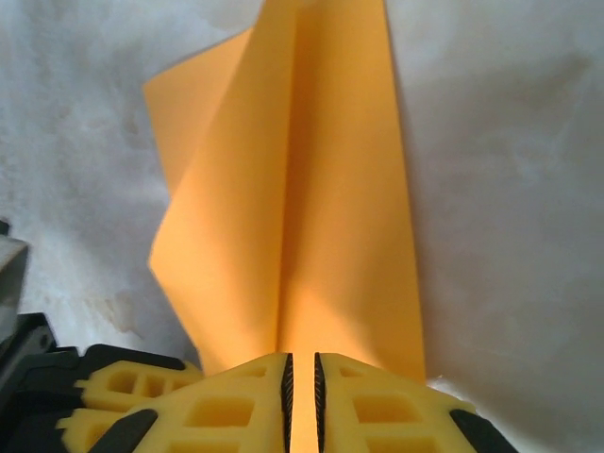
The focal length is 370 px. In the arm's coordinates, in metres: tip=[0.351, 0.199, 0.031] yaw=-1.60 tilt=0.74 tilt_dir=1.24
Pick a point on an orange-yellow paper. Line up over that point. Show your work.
Orange-yellow paper: pixel (284, 252)
Spot straight below the gripper: (341, 344)
Error right in the image ≈ -0.021 m
Error up in the image ≈ 0.024 m
Image right, in the arm's axes = (cos(yaw), sin(yaw)) = (cos(-1.60), sin(-1.60)) = (-0.029, -1.000)
Image up, in the arm's axes = (-sin(yaw), cos(yaw)) = (1.000, -0.029)
Move = error right · image right + error up · image up = -0.021 · (-0.029, -1.000) + 0.024 · (1.000, -0.029) = (0.025, 0.020) m
Target = tip + move = (0.351, 0.199) + (0.025, 0.020) = (0.376, 0.219) m
Distance to move = √(0.025² + 0.020²) = 0.032 m
Lined up before the move (within 0.02 m)? 0.032 ≥ 0.02, so no
